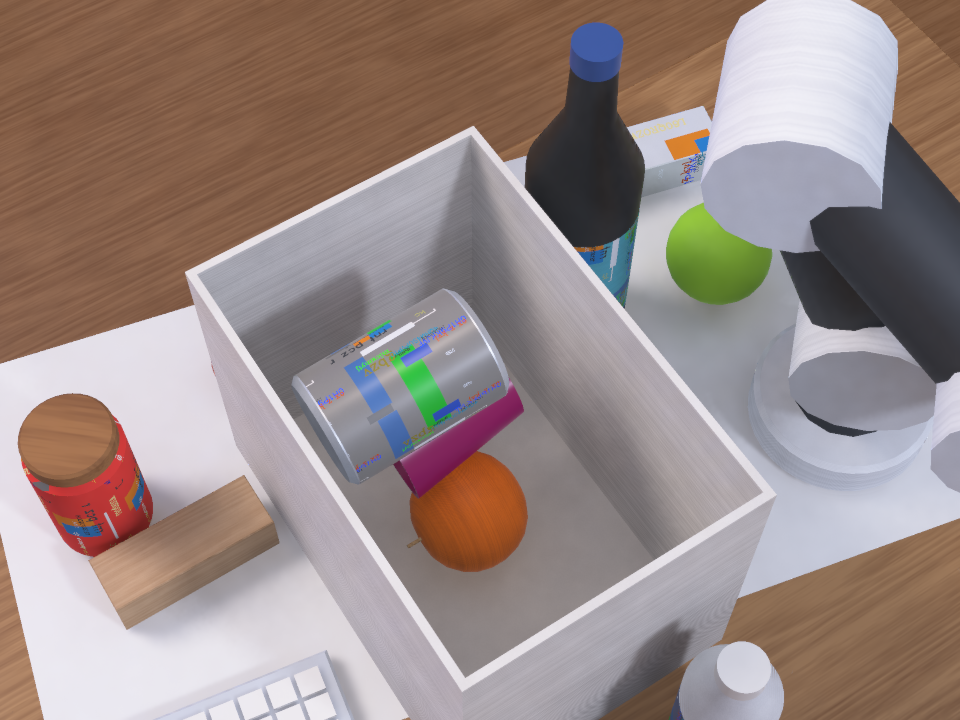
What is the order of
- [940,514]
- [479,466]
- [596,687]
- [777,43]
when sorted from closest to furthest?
[777,43], [596,687], [479,466], [940,514]

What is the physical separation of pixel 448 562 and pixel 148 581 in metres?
0.194

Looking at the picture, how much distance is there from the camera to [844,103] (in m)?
0.803

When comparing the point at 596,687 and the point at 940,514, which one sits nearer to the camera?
the point at 596,687

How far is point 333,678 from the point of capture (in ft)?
3.247

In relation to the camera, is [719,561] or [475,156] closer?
[719,561]

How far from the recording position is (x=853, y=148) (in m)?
0.792

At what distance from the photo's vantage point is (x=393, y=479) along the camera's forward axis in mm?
1074

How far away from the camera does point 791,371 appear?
0.977m

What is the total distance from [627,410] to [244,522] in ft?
0.878

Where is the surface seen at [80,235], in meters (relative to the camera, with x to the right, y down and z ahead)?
(-0.509, -0.159, 1.970)

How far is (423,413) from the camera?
882mm

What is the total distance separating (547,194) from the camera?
3.167 ft

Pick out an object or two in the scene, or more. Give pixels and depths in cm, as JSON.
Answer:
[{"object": "can", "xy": [401, 385], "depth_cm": 87.5}, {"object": "block", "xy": [185, 551], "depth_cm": 101.1}]

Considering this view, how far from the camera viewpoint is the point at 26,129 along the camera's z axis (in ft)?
6.749

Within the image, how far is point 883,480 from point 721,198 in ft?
1.045

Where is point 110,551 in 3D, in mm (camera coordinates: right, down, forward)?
(-242, 125, 1011)

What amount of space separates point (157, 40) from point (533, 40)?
1.704 ft
